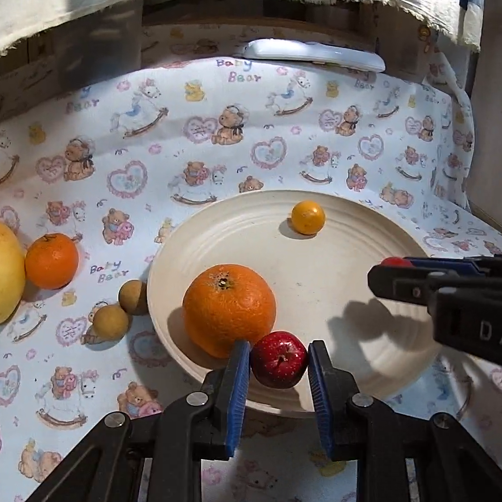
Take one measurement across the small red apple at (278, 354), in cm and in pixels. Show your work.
Actual size ≈ 2.5 cm
Endpoints: (278, 331), (278, 389)
Size in pixels = 389 - 331 = 58 px
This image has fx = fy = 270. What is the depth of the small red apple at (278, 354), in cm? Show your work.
Distance from the camera = focal length * actual size / size in pixels = 270 * 2.5 / 58 = 11.6 cm
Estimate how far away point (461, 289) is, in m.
0.079
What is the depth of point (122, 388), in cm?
13.1
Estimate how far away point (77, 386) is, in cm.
12.6
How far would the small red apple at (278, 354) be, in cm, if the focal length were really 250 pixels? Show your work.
Distance from the camera = focal length * actual size / size in pixels = 250 * 2.5 / 58 = 10.8 cm
